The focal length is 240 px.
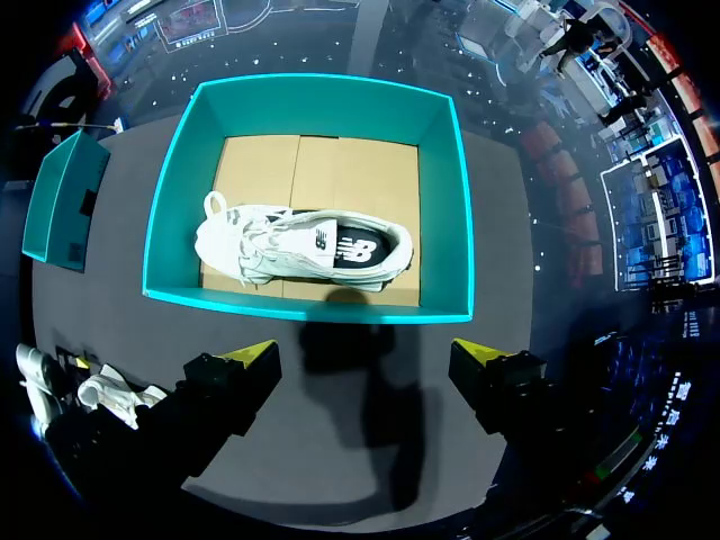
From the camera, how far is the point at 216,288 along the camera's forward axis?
31.5 centimetres

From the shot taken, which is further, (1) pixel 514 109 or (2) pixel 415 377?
(1) pixel 514 109

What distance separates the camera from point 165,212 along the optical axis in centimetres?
21.1

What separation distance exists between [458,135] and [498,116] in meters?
0.391

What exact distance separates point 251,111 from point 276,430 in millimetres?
517

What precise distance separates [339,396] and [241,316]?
19.6 cm

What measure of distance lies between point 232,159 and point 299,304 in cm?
27.7

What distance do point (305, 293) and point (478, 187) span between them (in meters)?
0.377

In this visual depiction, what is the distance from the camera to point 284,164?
35.3 cm

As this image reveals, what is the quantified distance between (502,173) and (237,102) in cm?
52.8

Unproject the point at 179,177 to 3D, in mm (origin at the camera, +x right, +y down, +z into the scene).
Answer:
(-237, -108, 229)

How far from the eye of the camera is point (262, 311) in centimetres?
19.9

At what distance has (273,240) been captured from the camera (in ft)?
0.813

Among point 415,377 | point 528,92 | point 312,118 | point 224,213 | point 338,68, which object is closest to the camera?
point 224,213

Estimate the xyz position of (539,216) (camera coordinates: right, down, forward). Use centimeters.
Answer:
(42.0, -10.3, 44.5)

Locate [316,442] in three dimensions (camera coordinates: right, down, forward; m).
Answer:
(-0.077, 0.310, 0.313)

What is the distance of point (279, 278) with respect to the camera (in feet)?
1.093

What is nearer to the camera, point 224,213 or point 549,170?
point 224,213

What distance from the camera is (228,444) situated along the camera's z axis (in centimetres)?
28.4

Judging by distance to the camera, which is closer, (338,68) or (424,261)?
(424,261)

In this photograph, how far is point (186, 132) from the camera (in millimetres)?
216

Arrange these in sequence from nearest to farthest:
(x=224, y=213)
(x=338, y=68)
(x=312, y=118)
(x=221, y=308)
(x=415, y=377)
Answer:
(x=221, y=308), (x=224, y=213), (x=312, y=118), (x=415, y=377), (x=338, y=68)

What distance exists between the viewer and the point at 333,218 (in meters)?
0.265
